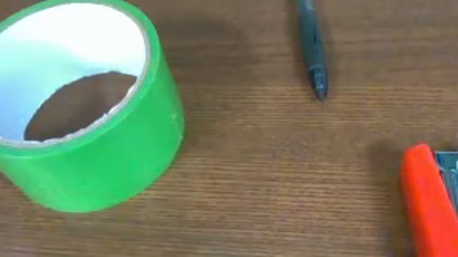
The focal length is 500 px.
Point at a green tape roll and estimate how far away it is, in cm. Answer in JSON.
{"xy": [78, 37], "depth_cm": 24.6}
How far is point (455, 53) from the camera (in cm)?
26.3
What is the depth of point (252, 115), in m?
0.251
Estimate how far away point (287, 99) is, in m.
0.254
